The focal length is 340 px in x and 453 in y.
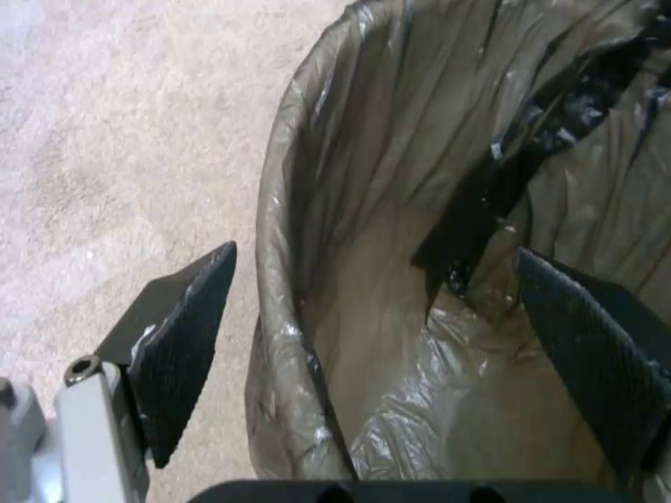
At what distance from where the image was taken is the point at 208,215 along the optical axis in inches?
15.83

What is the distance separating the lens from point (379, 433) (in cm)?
31.8

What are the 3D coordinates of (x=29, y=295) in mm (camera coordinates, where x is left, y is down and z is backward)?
(306, 30, -341)

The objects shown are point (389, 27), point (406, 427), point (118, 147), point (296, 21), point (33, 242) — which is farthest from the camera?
point (296, 21)

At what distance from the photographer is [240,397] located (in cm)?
32.4

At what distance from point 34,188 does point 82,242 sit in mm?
86

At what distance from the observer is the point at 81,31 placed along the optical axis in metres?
0.501

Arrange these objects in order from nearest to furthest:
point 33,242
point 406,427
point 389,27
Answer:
point 389,27, point 406,427, point 33,242

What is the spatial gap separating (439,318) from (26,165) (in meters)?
0.487

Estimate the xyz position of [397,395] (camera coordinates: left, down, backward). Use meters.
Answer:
(-0.060, 0.100, -0.326)

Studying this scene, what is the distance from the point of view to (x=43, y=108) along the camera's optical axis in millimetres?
437

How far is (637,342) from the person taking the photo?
73mm

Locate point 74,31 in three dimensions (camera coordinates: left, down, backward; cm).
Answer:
(38.3, -24.9, -49.9)

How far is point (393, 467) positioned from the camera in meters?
0.312

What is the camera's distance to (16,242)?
0.361 meters

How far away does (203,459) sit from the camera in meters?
0.301

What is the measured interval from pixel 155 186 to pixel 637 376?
0.446 meters

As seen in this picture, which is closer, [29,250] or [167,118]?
[29,250]

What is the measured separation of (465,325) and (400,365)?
0.070 m

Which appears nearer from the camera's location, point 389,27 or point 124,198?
point 389,27

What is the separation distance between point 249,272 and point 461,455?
0.829 ft

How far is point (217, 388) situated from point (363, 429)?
14.1cm
